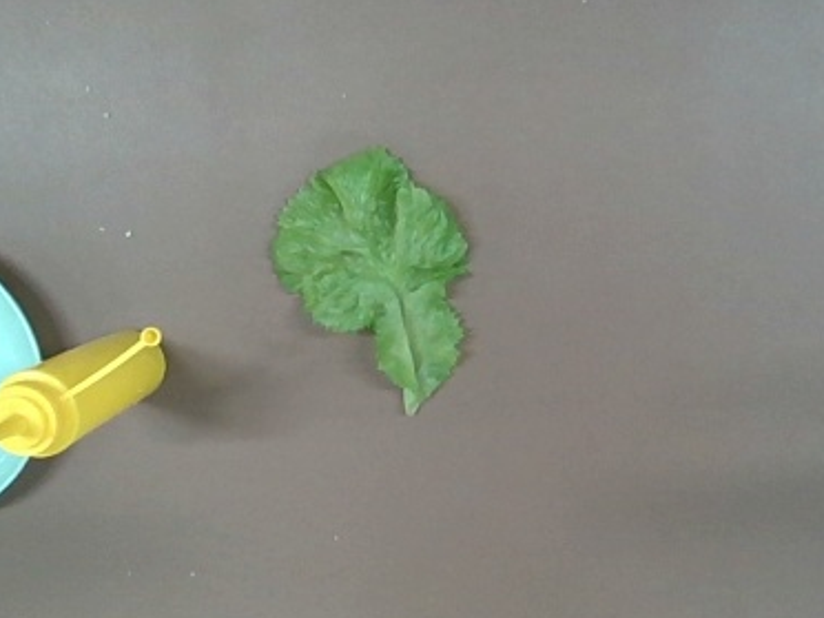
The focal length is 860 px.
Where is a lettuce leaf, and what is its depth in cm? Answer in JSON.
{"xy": [377, 271], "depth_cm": 54.8}
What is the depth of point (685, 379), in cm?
56.7
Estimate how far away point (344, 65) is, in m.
0.54
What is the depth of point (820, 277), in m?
0.55
